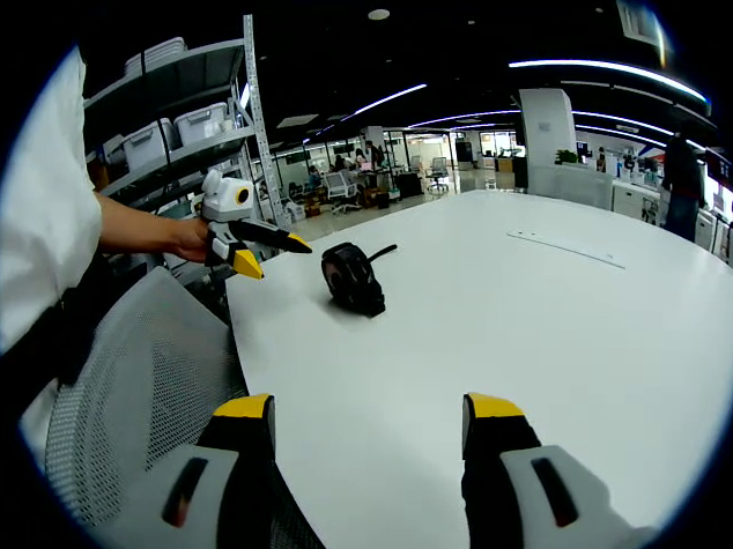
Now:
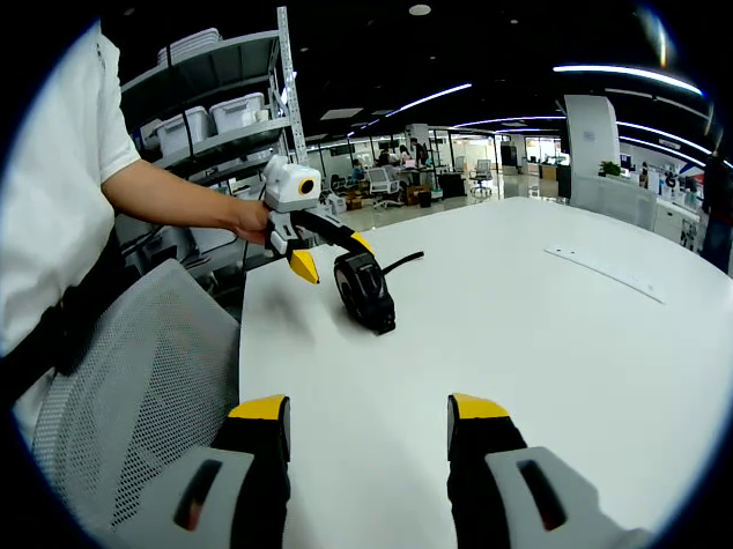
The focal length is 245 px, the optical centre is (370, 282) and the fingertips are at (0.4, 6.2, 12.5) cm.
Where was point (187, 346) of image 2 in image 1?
[187, 349]
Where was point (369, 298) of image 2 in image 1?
[359, 284]
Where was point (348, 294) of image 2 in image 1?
[337, 283]
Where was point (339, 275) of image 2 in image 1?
[328, 267]
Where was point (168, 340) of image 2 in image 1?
[165, 345]
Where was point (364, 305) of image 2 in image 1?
[355, 291]
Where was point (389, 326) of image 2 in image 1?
[380, 309]
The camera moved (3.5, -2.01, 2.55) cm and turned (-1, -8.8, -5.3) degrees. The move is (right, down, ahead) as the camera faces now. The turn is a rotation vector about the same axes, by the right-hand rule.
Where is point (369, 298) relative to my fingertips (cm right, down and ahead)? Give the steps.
Match in image 1: (359, 284)
Lens distortion: small
Without the rotation = (359, 284) rotated by (1, 8.8, 5.3) degrees = (397, 280)
Parallax in x = 397 - 369 = 28 px
Pixels from centre = 397 - 370 = 27 px
Depth = (focal length · move right - pixels from centre · move ahead) / parallax = (245 · 3.5 - 27 · 2.55) / 28 = (857.5 - 68.85) / 28 = 788.65 / 28 = 28.2 cm
Right of the camera = (x - centre x) · depth / focal length = (369 - 370) · 28.2 / 245 = -0.1 cm
Down from the camera = (y - centre y) · depth / focal length = (298 - 282) · 28.2 / 245 = 1.8 cm
From the fingertips = (right, down, depth) - fingertips = (-0.1, 1.8, 28.2) - (0.4, 6.2, 12.5) = (-0.5, -4.4, 15.7) cm
Would closing now pinch that exact spot? no
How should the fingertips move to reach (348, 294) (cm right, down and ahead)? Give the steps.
Match in image 1: (337, 283)
Lens distortion: small
Without the rotation = (337, 283) rotated by (1, 8.8, 5.3) degrees = (375, 277)
Parallax in x = 375 - 348 = 27 px
Pixels from centre = 375 - 370 = 5 px
Depth = (focal length · move right - pixels from centre · move ahead) / parallax = (245 · 3.5 - 5 · 2.55) / 27 = (857.5 - 12.75) / 27 = 844.75 / 27 = 31.3 cm
Right of the camera = (x - centre x) · depth / focal length = (348 - 370) · 31.3 / 245 = -2.8 cm
Down from the camera = (y - centre y) · depth / focal length = (294 - 282) · 31.3 / 245 = 1.5 cm
From the fingertips = (right, down, depth) - fingertips = (-2.8, 1.5, 31.3) - (0.4, 6.2, 12.5) = (-3.2, -4.7, 18.8) cm
Would closing now pinch that exact spot? no
